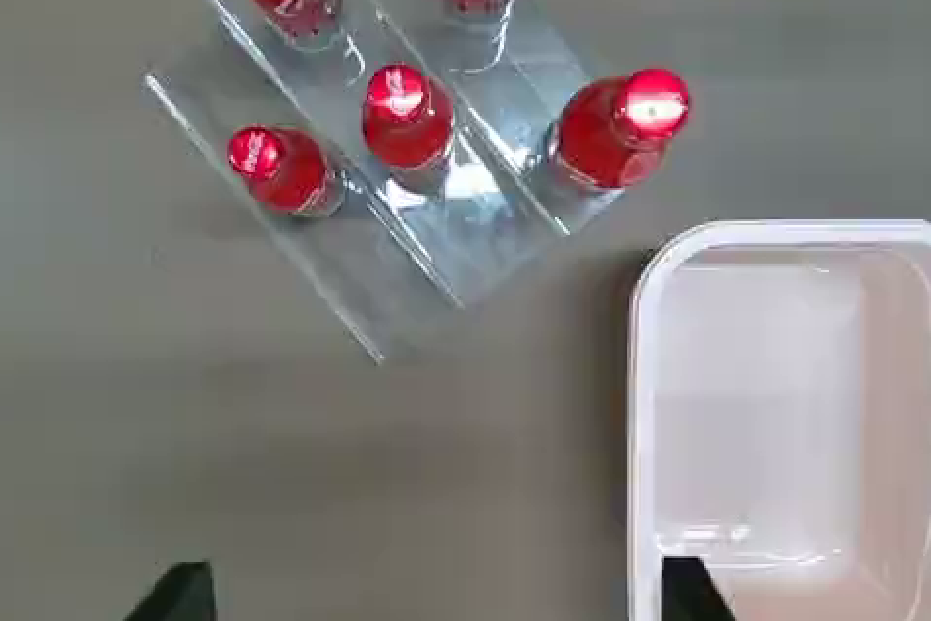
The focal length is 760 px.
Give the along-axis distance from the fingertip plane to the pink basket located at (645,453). Approximately 0.329 metres.
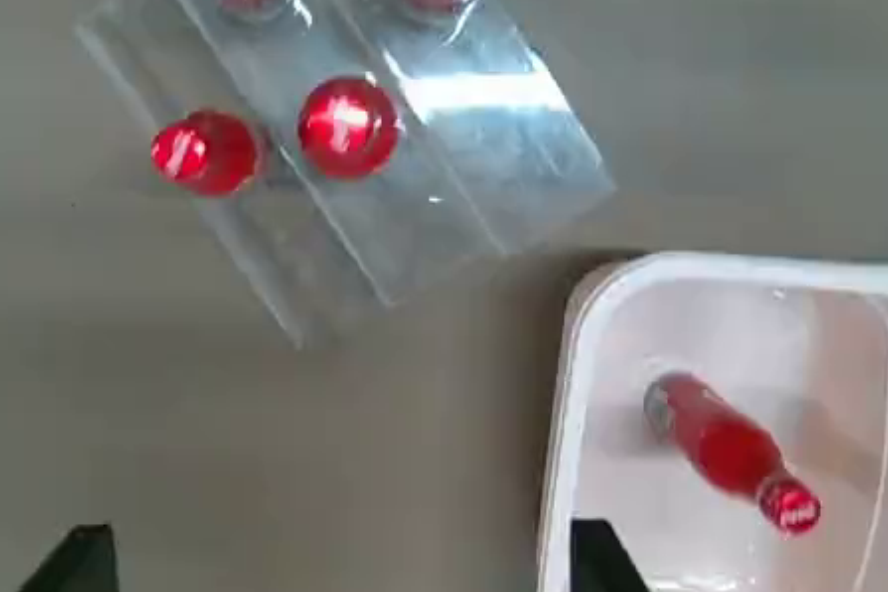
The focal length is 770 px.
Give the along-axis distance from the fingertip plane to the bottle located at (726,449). Approximately 0.323 metres.
